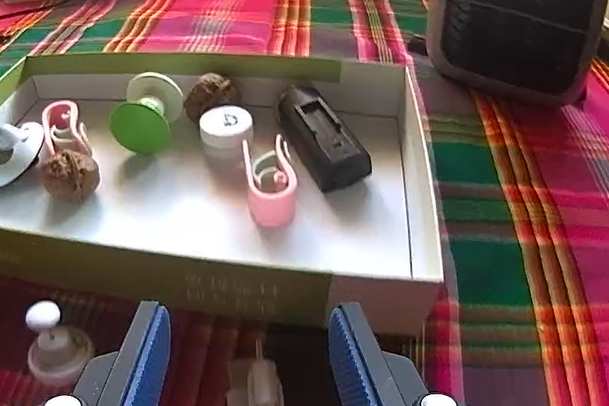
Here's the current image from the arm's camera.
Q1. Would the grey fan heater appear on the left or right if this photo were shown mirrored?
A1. left

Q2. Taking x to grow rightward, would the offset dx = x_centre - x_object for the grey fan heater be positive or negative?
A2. negative

